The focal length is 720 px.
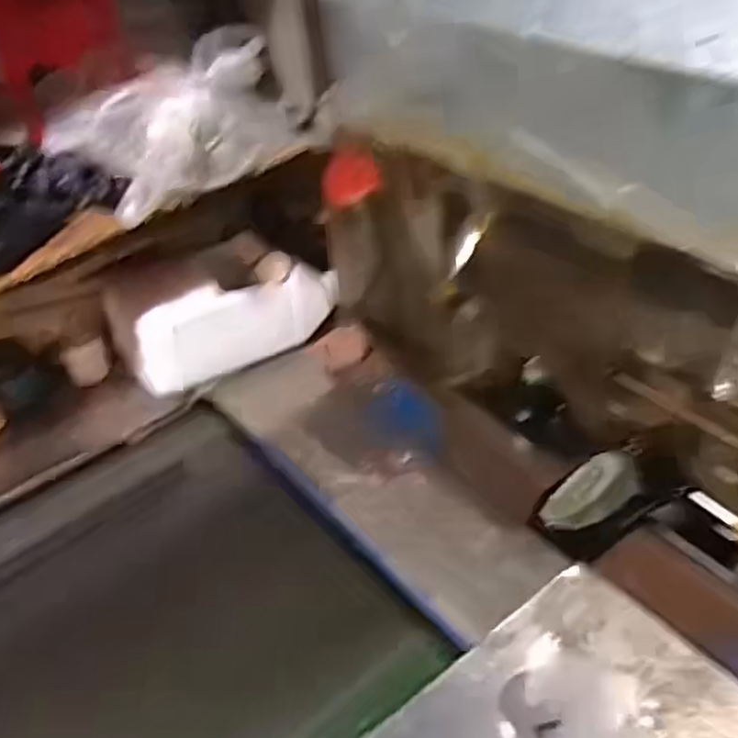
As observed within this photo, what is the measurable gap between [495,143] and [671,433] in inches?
14.62

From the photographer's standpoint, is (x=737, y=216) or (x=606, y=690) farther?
(x=606, y=690)

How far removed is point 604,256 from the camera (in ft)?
2.096

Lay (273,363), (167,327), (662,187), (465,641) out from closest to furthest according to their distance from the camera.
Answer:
1. (662,187)
2. (465,641)
3. (167,327)
4. (273,363)

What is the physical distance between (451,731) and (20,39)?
810 millimetres

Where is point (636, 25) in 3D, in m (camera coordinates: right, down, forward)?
(0.188, -0.242, 0.509)

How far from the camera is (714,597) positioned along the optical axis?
76.0cm

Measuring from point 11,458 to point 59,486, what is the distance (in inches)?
4.04

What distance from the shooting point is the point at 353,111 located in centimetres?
79.8

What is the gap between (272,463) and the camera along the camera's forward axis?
2.838 ft

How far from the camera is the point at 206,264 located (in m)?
1.081

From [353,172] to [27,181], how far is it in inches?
14.06

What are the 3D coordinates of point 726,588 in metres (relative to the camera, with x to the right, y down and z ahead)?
(0.369, 0.227, 0.765)

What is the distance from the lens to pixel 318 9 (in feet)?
2.471

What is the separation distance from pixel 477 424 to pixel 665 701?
1.392 ft

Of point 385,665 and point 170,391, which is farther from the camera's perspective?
point 170,391

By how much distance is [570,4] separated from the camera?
1.795ft

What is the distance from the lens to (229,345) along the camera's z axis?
935mm

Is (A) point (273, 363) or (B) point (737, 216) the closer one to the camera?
(B) point (737, 216)

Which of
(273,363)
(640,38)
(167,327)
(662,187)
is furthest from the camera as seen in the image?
(273,363)

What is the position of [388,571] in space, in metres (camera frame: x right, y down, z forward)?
(0.019, 0.199, 0.717)

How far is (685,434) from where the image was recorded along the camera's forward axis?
0.801 meters

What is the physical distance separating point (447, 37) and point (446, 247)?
8.75 inches
